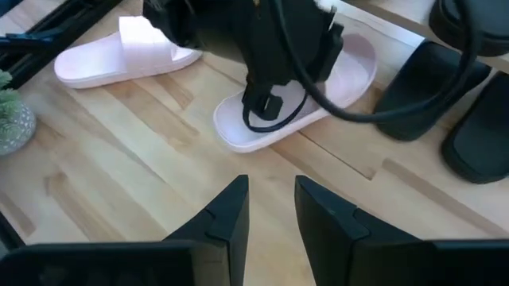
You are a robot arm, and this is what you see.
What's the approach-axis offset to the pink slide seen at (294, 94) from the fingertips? 23.2 cm.
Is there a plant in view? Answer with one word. Yes
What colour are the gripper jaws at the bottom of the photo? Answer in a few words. Black
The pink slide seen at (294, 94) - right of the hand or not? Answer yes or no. Yes.
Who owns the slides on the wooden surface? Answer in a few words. Can't tell from the photo
